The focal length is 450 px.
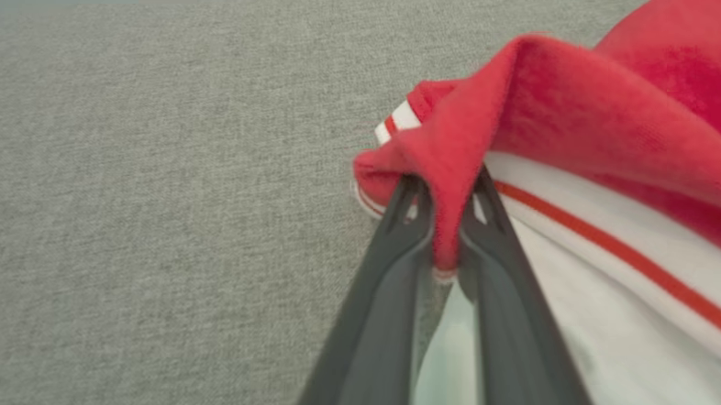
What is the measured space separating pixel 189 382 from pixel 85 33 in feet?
0.63

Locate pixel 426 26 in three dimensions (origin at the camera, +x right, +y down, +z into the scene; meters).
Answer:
(0.030, -0.082, 0.199)

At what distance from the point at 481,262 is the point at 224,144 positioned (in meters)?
0.12

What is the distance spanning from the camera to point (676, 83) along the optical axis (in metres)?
0.12

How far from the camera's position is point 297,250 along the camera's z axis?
143 millimetres

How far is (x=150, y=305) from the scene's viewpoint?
0.463 ft

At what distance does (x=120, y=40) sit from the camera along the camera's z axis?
224 millimetres

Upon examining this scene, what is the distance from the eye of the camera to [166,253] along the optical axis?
0.15 m

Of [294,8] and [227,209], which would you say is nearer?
[227,209]

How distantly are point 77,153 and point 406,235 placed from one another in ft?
0.50

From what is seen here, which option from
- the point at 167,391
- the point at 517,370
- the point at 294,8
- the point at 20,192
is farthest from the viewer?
the point at 294,8

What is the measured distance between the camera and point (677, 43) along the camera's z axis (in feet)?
0.39

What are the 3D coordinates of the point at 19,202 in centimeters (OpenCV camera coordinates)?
(-11.6, -0.1, 17.1)

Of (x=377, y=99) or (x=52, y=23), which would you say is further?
(x=52, y=23)

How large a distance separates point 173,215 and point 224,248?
2.4cm

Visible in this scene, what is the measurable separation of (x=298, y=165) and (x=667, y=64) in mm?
124

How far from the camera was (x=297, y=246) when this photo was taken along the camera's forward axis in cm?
14.4

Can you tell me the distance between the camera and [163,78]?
0.20 m

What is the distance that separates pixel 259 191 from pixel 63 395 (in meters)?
0.07

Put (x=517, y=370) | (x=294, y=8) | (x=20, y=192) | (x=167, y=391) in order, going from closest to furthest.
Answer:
(x=517, y=370)
(x=167, y=391)
(x=20, y=192)
(x=294, y=8)

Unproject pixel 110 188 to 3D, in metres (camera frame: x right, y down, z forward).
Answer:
(-0.085, -0.006, 0.168)

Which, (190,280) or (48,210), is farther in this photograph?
(48,210)

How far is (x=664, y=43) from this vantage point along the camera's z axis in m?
0.12
